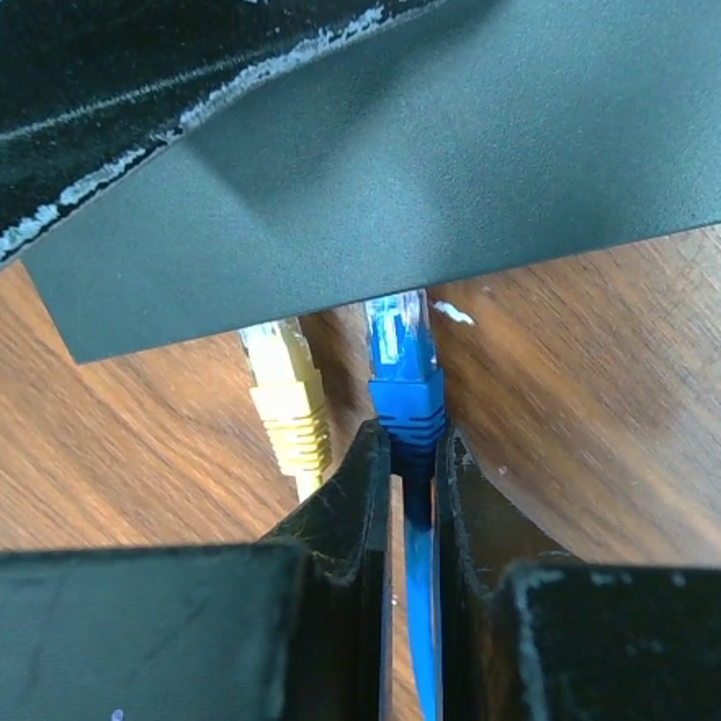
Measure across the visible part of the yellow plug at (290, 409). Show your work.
Physical size ≈ 1.4 cm
Endpoints: (260, 417), (324, 402)
Apparent size = √((324 − 260)² + (417 − 402)²) = 66 px
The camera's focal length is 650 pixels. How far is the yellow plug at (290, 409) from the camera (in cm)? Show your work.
Distance from the camera = focal length × physical size / apparent size = 650 × 1.4 / 66 = 13.8 cm
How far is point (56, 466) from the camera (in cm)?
19.1
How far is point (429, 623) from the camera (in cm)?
14.4
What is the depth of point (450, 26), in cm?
9.1
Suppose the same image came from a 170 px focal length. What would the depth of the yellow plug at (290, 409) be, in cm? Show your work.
Distance from the camera = focal length × physical size / apparent size = 170 × 1.4 / 66 = 3.6 cm
